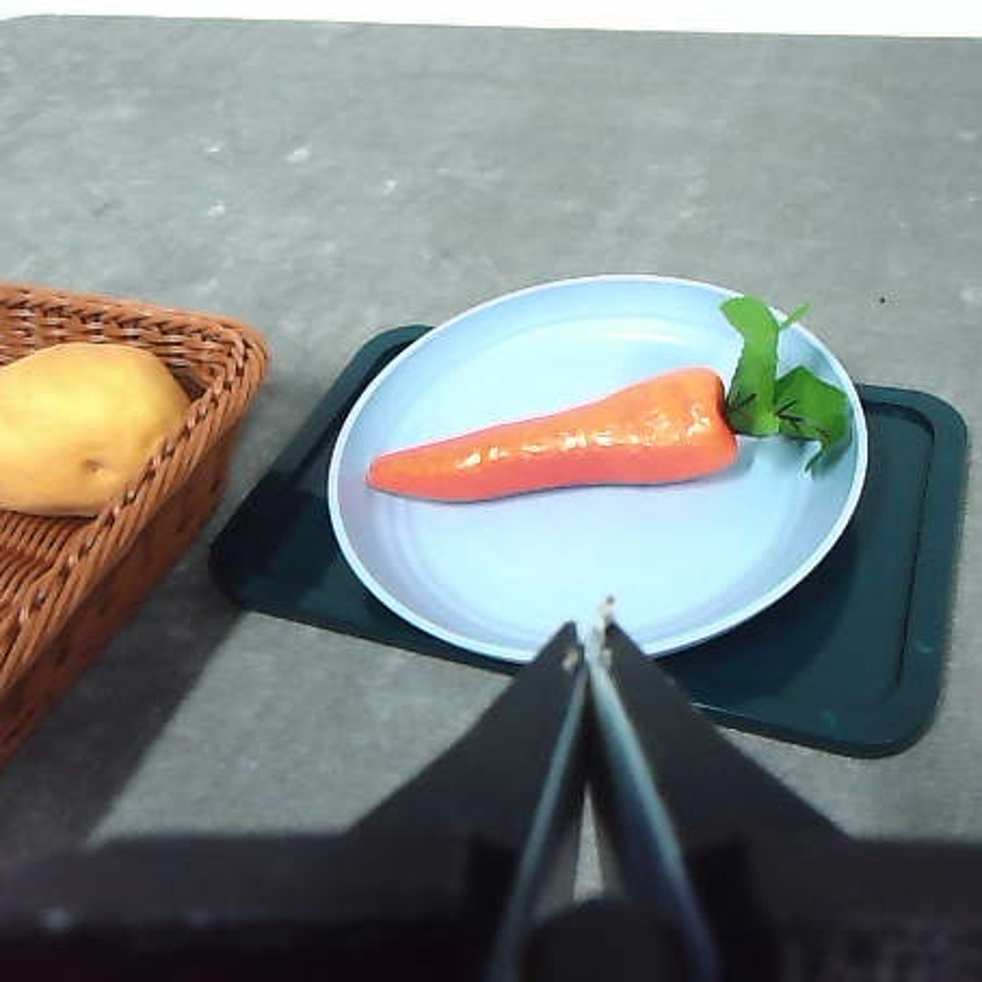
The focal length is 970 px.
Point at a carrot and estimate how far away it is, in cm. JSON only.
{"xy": [565, 438], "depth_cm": 35.8}
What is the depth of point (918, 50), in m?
0.638
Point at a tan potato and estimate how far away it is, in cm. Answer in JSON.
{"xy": [63, 429], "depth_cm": 34.9}
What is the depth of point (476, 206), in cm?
56.1
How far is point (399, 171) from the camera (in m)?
0.601
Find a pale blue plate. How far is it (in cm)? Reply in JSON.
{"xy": [531, 572], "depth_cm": 35.4}
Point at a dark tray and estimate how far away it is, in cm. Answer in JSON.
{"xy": [898, 658], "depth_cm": 31.7}
